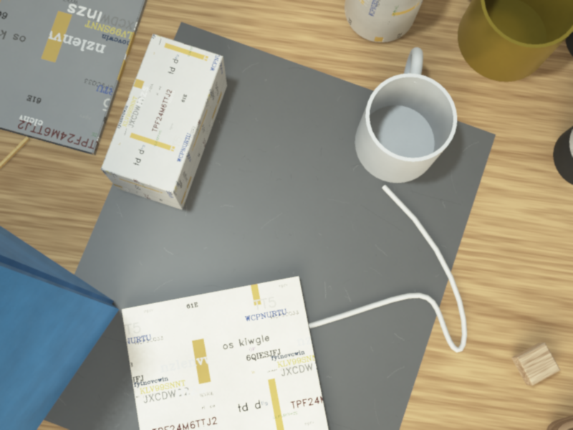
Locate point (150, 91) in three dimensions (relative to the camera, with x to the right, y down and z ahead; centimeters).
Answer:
(-11.4, -10.3, 64.5)

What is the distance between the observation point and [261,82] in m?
0.726

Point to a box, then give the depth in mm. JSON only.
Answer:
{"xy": [166, 122], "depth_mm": 641}

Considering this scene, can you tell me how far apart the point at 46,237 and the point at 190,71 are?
0.200 meters

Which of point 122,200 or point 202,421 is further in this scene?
point 122,200

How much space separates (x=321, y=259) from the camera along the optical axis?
696 millimetres

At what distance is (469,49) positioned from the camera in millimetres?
717

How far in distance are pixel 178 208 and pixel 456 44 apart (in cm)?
30.7

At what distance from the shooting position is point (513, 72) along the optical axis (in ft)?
2.331

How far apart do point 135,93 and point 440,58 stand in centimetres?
29.2

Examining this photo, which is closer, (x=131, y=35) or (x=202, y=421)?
(x=202, y=421)

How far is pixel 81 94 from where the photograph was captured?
71.0cm

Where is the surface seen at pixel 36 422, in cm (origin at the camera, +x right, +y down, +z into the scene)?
(-20.8, 17.3, 64.4)

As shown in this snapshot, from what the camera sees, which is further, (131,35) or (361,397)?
(131,35)

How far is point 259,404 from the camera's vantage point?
0.660 m

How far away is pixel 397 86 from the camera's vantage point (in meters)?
0.669

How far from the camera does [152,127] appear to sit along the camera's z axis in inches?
25.18

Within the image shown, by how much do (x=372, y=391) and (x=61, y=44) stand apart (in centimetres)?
42.6
